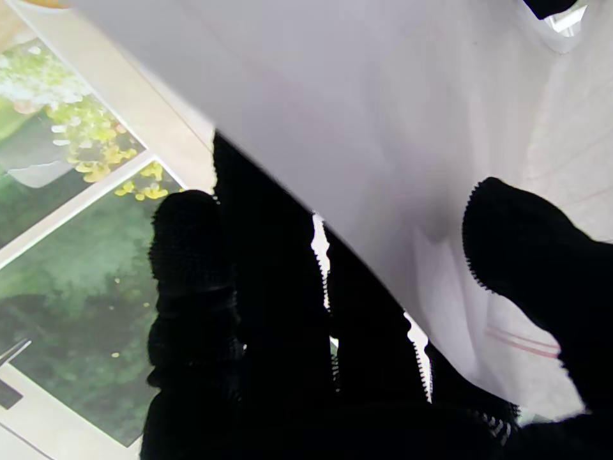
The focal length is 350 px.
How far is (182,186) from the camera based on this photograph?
1.271 feet

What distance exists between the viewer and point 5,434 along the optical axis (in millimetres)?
351

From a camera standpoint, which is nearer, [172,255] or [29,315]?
[172,255]

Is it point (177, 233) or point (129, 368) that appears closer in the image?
point (177, 233)

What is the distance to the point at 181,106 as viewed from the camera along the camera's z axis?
38.6cm

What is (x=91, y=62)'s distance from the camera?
359 millimetres

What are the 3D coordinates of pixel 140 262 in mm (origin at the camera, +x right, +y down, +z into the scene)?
(-165, 33, 379)

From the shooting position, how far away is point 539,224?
6.8 cm

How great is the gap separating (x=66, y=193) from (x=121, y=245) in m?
0.065

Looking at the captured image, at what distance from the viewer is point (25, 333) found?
35.0cm

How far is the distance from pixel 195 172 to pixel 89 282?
146 millimetres

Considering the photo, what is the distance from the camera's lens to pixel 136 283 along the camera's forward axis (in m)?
0.379

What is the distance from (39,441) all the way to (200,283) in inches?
15.53

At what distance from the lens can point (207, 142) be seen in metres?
0.395

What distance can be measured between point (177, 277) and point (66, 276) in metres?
0.328

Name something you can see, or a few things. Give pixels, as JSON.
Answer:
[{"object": "sheet", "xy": [421, 115]}]

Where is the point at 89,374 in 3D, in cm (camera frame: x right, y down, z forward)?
(-21.0, 14.1, 37.1)

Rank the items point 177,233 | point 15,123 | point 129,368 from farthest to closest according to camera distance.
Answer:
point 129,368
point 15,123
point 177,233
